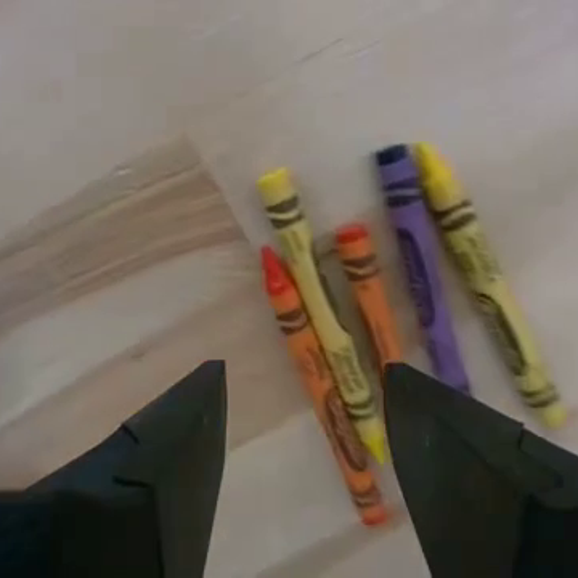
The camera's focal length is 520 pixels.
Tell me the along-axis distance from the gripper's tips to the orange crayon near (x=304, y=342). Around 0.034 m.
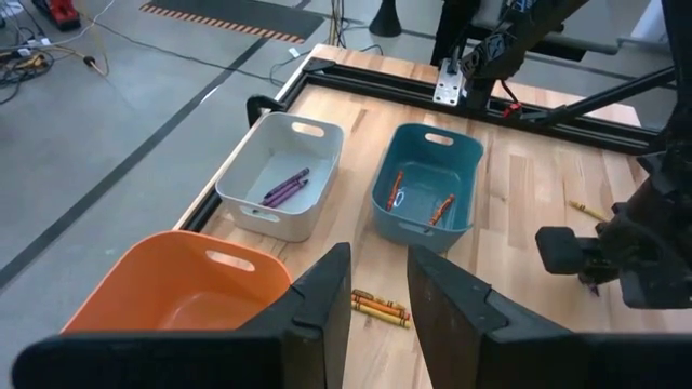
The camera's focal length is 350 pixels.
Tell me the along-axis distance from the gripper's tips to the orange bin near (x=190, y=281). Around 0.275 m.
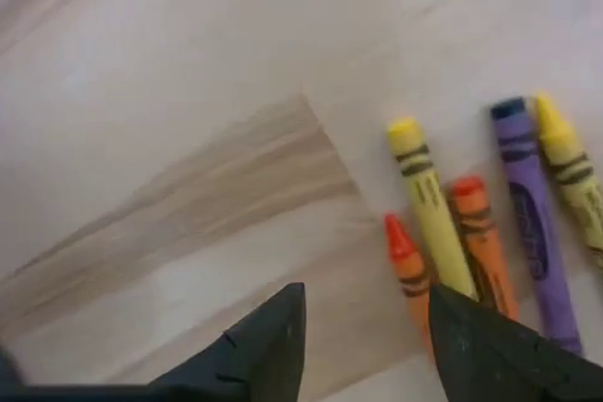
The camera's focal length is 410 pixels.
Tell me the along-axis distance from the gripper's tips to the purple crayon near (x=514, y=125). Around 0.009 m.
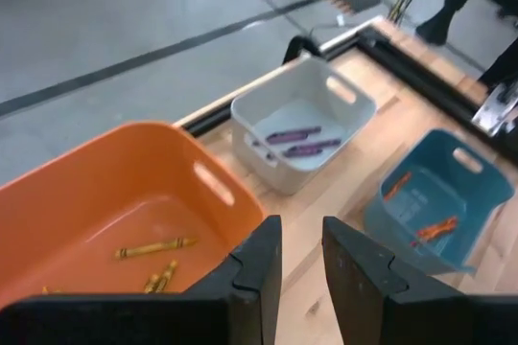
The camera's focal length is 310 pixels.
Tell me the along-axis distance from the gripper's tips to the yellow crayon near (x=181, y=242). Around 0.219 m.
